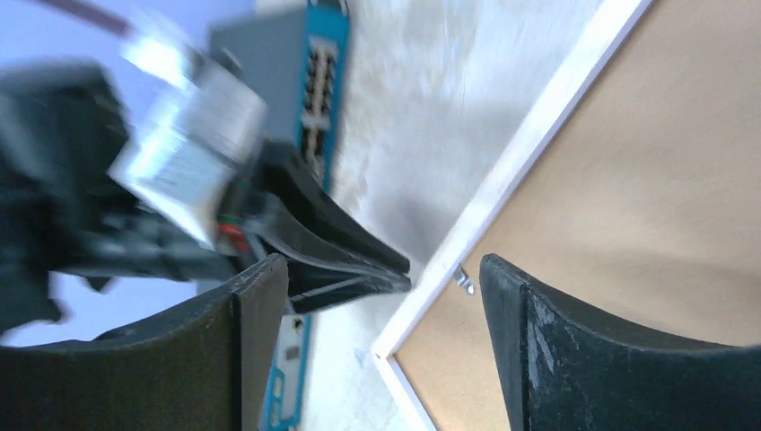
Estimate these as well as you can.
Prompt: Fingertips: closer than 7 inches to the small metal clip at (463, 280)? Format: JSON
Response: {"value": true}

